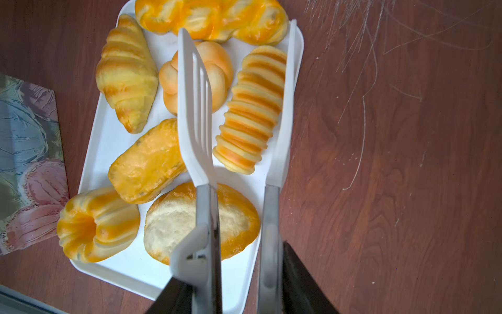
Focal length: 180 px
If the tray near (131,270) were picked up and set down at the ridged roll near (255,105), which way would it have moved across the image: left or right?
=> right
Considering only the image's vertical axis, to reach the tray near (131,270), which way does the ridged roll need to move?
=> down
